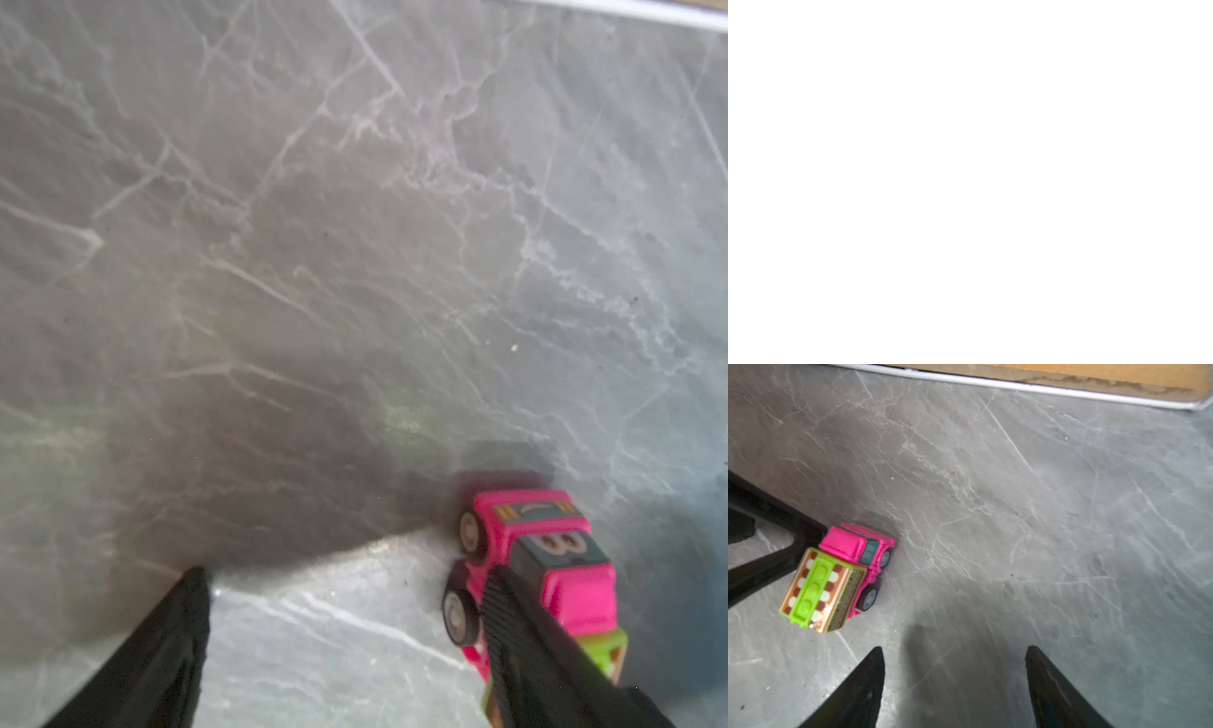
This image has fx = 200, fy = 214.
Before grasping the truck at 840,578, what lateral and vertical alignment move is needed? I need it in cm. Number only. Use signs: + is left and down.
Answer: [5.0, -3.2]
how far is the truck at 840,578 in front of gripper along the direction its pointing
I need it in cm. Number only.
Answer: 1.4
